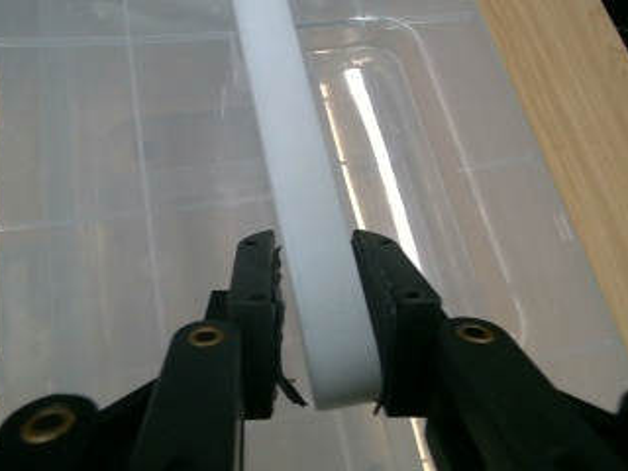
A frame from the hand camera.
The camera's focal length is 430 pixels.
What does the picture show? A black gripper has its two jaws on either side of a long white bar, above a clear plastic surface with a wood-grain surface at the right.
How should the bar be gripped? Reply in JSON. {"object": "long white bar", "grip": "close both jaws on its opposite long sides", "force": "gentle but firm", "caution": "keep it level, since its far end may tip"}
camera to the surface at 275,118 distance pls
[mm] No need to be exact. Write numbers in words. One hundred ten millimetres.
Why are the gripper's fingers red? The gripper's fingers are black, not red.
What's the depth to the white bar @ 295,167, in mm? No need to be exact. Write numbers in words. One hundred three millimetres.
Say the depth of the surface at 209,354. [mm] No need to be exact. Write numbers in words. Sixty-five millimetres.
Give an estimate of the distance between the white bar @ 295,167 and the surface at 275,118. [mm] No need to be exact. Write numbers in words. Sixteen millimetres.
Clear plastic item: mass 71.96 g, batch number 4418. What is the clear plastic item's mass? Its mass is 71.96 g.
